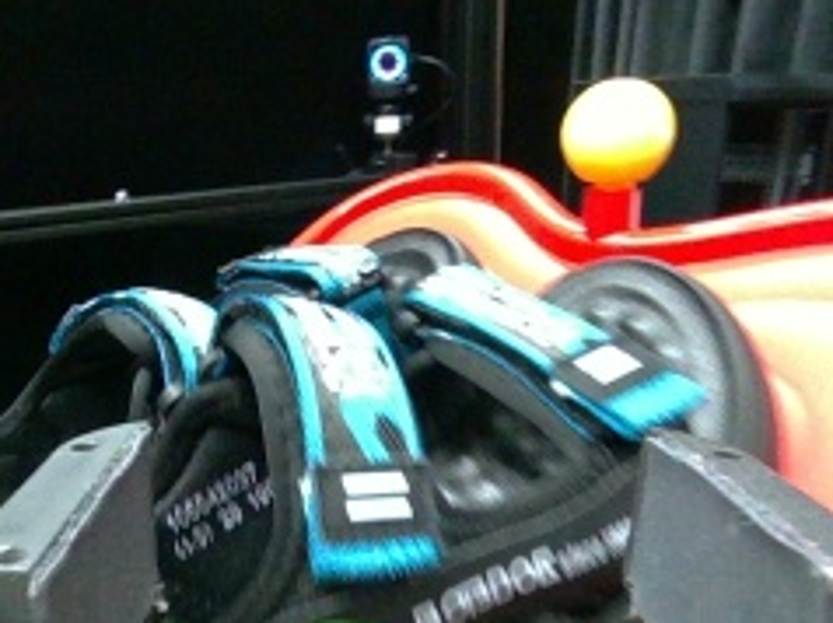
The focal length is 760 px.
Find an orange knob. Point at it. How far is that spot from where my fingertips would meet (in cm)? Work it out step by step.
Where the fingertips would meet: at (377, 460), depth ≈ 11.2 cm
Orange knob: at (617, 131), depth ≈ 23.2 cm
Forward = object depth - fingertip depth = 23.2 - 11.2 = 12.0 cm
Right of the fingertips ≈ 8.3 cm
Down from the fingertips ≈ -9.4 cm
Straight-line distance = √(forward² + right² + down²) = √(12.0² + 8.3² + (-9.4)²) = 17.4 cm
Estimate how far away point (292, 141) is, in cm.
129.5
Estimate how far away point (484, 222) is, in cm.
30.0
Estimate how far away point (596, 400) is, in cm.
13.8
